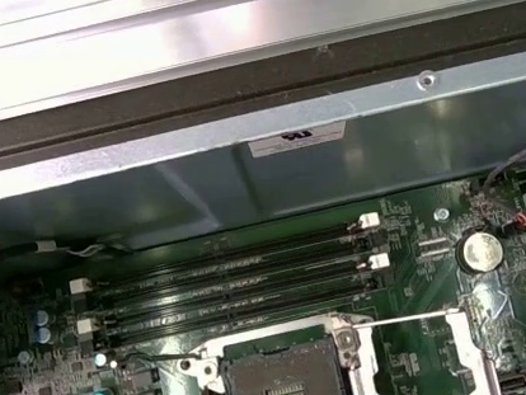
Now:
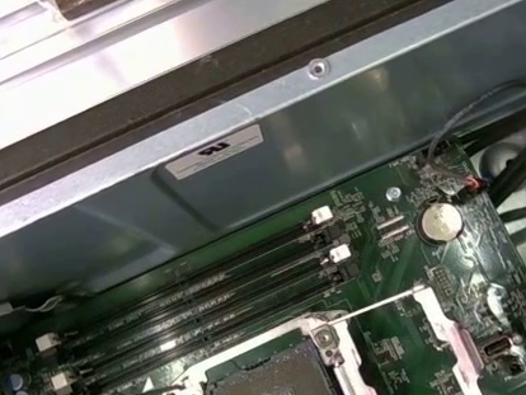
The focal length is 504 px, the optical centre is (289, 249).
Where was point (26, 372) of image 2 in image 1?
[51, 311]
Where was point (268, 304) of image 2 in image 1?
[298, 295]
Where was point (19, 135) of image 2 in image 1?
[89, 82]
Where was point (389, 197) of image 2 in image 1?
[436, 217]
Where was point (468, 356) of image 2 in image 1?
[487, 386]
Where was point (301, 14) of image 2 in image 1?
[422, 25]
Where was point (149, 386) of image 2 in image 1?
[166, 350]
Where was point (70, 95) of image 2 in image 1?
[146, 54]
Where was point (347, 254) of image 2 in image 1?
[386, 263]
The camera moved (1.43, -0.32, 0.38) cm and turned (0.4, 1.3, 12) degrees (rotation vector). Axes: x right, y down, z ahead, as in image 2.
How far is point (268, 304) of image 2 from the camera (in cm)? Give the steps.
In image 1: (298, 295)
Lens distortion: small
With the camera's turn undone = (298, 295) rotated by (-0.4, -1.3, -12) degrees = (296, 297)
Disparity in x = 296 − 268 = 28 px
Pixels from centre = 296 − 289 = 7 px
Depth = (focal length × move right − pixels from centre × move ahead) / disparity = (504 × 1.43 − 7 × 0.38) / 28 = (720.72 − 2.66) / 28 = 718.06 / 28 = 25.6 cm
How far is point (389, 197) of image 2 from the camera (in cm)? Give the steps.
In image 1: (436, 217)
Lens distortion: small
With the camera's turn undone = (436, 217) rotated by (-0.4, -1.3, -12) degrees = (414, 192)
Disparity in x = 414 − 389 = 25 px
Pixels from centre = 414 − 289 = 125 px
Depth = (focal length × move right − pixels from centre × move ahead) / disparity = (504 × 1.43 − 125 × 0.38) / 25 = (720.72 − 47.5) / 25 = 673.22 / 25 = 26.9 cm
